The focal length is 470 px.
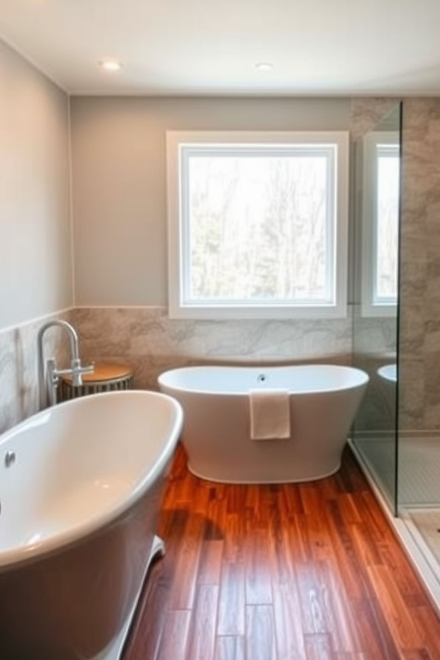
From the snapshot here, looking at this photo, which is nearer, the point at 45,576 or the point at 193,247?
the point at 45,576

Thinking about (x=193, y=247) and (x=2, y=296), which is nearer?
(x=2, y=296)

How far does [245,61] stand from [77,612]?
101 inches

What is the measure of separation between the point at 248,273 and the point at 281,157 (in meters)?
0.86

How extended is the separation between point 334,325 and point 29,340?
194cm

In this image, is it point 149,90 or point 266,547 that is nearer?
point 266,547

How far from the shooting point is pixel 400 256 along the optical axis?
2.93 meters

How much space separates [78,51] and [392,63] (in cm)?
172

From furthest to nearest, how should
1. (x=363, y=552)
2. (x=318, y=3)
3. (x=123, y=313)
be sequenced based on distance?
1. (x=123, y=313)
2. (x=363, y=552)
3. (x=318, y=3)

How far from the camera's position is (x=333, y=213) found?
10.6 feet

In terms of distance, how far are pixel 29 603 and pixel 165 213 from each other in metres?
2.41

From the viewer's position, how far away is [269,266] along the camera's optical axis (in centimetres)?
337

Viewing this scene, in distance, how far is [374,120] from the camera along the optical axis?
3.08 m

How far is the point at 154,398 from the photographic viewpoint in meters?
2.59

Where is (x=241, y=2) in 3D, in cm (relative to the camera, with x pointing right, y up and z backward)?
(9, 137, -186)

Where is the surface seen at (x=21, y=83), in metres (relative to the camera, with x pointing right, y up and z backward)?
(-1.04, 1.30, -2.47)

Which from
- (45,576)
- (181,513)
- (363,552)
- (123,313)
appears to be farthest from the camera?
(123,313)

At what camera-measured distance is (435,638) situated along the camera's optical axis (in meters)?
1.74

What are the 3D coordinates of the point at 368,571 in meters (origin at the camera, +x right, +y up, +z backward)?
(0.65, -1.03, -2.11)

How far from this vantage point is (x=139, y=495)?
1516 millimetres

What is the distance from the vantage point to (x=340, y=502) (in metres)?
2.68

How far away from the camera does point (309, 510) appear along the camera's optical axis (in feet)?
8.61

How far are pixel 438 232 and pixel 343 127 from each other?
99 cm
